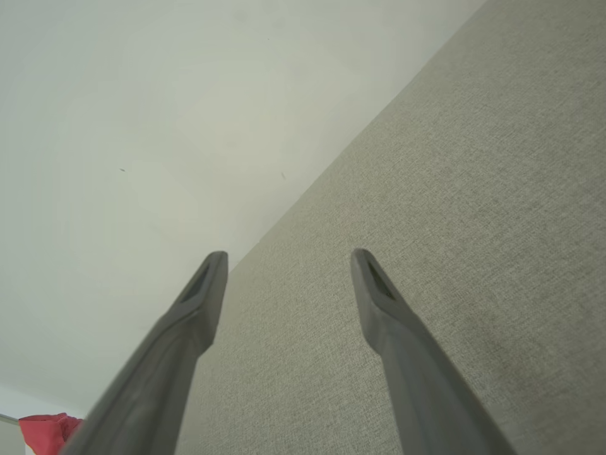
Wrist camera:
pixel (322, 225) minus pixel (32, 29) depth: -15.8 centimeters
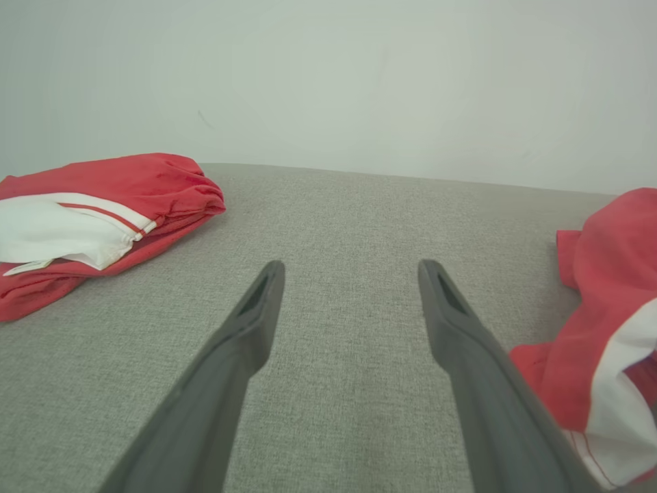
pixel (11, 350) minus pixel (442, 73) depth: -32.9 centimeters
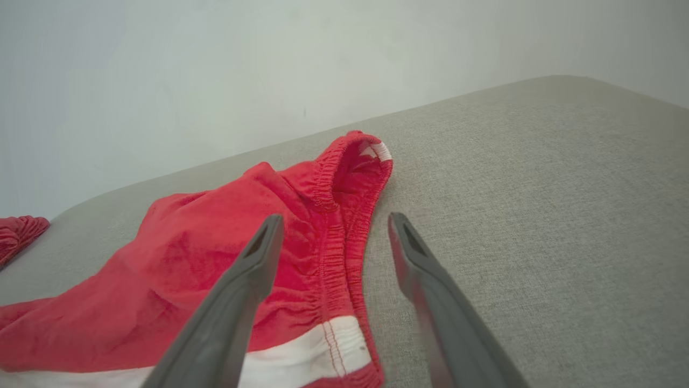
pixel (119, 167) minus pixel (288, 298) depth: 53.9 centimeters
